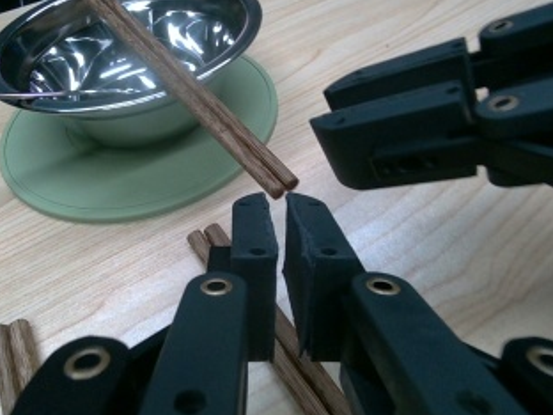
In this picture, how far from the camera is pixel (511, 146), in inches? 3.3in
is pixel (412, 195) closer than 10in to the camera yes
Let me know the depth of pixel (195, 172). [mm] 185mm
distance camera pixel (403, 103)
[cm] 9.9cm
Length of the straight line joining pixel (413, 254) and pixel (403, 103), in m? 0.079m
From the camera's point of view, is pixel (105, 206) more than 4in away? yes
